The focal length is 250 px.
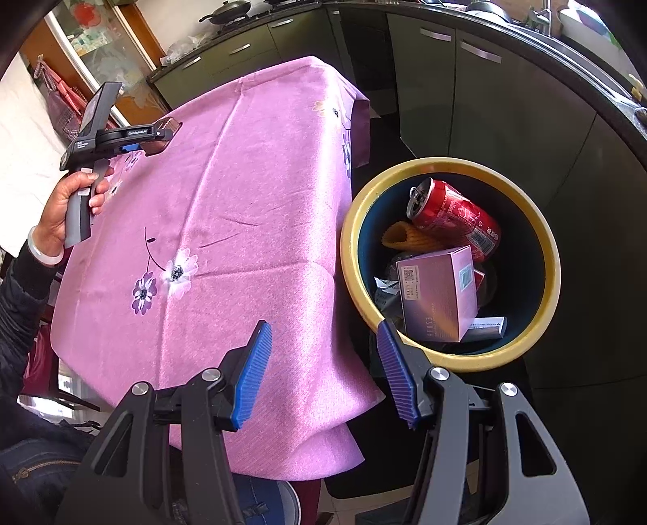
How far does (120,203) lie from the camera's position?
33.8 cm

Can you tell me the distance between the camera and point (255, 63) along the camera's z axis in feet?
4.071

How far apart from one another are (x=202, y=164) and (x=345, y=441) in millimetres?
380

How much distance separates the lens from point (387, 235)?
0.997 ft

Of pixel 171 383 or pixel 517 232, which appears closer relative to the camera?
pixel 171 383

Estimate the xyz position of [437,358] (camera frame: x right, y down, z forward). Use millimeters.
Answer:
(90, 71, 168)

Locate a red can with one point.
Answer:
[456, 211]

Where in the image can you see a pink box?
(439, 290)

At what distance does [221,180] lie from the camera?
0.848ft

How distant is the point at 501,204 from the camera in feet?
0.766

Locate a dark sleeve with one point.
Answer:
(24, 290)

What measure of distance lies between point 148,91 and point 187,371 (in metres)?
1.898

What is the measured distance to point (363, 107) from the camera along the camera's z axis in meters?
0.477

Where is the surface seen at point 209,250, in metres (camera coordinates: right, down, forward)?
(-0.104, -0.015, 0.216)

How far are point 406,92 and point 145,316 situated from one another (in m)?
1.086

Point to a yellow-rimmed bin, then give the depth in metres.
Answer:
[352,225], 0.238 metres

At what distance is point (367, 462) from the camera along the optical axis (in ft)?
2.005

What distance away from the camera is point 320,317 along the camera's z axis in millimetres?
175

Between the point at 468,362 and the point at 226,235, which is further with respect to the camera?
the point at 226,235

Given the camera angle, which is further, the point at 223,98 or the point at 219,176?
the point at 223,98

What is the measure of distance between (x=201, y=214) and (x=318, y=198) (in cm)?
13.0
